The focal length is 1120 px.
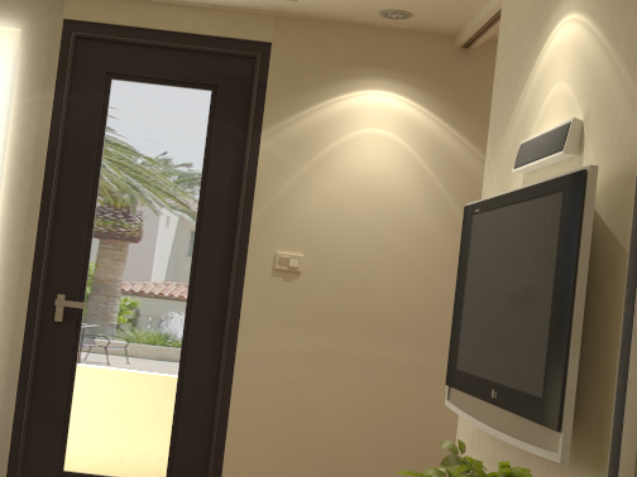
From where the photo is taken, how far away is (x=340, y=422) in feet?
17.5

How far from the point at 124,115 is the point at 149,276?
794 mm

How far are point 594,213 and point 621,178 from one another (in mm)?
196

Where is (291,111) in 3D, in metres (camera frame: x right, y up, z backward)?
(-0.13, 0.61, -5.39)

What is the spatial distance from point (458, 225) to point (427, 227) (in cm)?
15

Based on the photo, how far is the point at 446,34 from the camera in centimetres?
547

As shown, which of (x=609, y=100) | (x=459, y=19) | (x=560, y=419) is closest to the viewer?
(x=560, y=419)

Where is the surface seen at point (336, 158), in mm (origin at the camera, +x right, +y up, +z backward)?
(85, 384, -5396)

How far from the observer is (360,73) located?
543 centimetres

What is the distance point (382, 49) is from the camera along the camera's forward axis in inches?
214

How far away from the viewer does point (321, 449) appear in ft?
17.5

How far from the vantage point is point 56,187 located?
5.26 metres

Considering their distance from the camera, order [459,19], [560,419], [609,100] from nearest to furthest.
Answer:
[560,419]
[609,100]
[459,19]

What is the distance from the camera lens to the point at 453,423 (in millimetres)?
5398

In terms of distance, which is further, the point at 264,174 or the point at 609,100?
the point at 264,174

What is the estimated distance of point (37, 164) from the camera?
5238 mm

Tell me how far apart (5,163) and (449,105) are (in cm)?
214

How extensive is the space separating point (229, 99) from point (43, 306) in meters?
1.34

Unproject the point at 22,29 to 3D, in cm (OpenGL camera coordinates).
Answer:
(-142, 100, -526)

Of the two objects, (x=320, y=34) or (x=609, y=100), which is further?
(x=320, y=34)

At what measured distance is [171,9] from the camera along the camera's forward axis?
5.33m

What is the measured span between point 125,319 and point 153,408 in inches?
17.4
